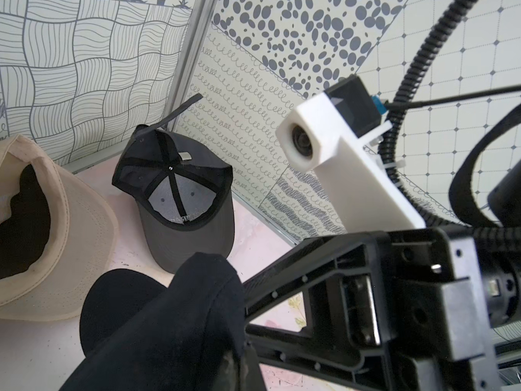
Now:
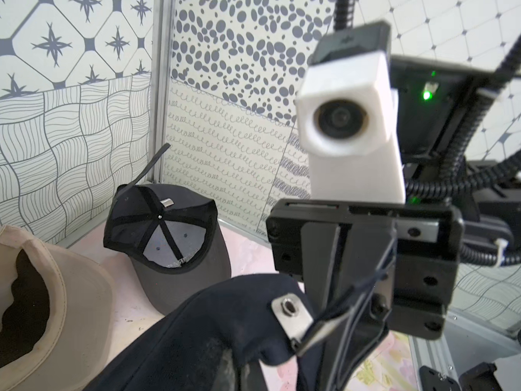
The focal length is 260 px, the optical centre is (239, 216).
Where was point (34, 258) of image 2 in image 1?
[42, 178]
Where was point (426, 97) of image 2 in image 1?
moved
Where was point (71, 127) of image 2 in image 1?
[100, 46]
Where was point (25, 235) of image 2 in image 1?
[37, 151]
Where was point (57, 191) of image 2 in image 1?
[71, 112]
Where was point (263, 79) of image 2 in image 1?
[310, 54]
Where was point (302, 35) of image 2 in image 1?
[365, 18]
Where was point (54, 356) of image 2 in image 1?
[48, 282]
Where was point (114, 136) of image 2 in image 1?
[140, 69]
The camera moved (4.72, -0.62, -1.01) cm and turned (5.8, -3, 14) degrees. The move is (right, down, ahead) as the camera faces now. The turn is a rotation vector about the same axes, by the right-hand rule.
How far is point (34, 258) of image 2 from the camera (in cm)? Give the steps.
Match in image 1: (42, 178)
Lens distortion: small
Without the rotation = (42, 178) rotated by (-5.8, 3, -14) degrees = (63, 250)
Parallax in x = 63 - 34 = 29 px
Pixels from centre = 63 - 239 = -176 px
Depth = (focal length × move right - pixels from centre × move ahead) / parallax = (260 × 4.72 - (-176) × (-1.01)) / 29 = (1227.2 - 177.76) / 29 = 1049.44 / 29 = 36.2 cm
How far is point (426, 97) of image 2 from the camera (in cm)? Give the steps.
Match in image 1: it moved, so can't triangulate
Depth ≈ 16.0 cm
